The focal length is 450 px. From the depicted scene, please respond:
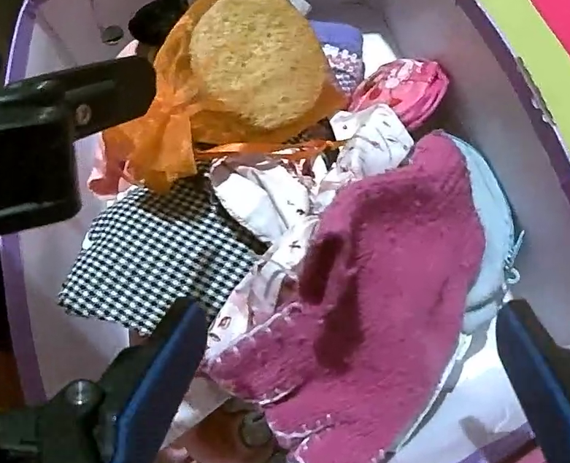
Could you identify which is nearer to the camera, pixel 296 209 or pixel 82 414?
pixel 82 414

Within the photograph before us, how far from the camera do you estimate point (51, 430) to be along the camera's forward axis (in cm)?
7.2

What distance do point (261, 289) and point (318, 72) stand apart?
0.13 meters

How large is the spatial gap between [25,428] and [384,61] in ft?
0.97

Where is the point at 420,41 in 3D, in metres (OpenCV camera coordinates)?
(0.082, -0.117, 0.248)

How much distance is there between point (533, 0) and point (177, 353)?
23.1cm

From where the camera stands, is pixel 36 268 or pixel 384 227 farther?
pixel 36 268

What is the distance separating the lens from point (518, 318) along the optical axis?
9.4 centimetres

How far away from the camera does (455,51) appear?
8.24 inches

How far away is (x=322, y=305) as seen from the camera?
125 millimetres

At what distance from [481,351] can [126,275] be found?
0.18 meters

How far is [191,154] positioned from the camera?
7.04 inches

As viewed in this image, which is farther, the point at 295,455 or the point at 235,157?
the point at 235,157

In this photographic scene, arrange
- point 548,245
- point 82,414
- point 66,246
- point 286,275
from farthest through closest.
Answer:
point 66,246
point 548,245
point 286,275
point 82,414

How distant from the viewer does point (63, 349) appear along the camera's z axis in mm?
187

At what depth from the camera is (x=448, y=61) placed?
221 millimetres

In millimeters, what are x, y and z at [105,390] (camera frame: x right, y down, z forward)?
(-38, 33, 83)

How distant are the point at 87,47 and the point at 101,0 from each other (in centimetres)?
3.8

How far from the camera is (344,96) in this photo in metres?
0.25

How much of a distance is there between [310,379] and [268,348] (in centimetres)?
2.1

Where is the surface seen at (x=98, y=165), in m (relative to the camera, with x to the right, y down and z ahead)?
(-0.115, -0.037, 0.255)

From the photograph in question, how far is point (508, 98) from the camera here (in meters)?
0.17

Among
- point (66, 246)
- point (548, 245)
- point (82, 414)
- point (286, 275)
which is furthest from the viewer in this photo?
point (66, 246)
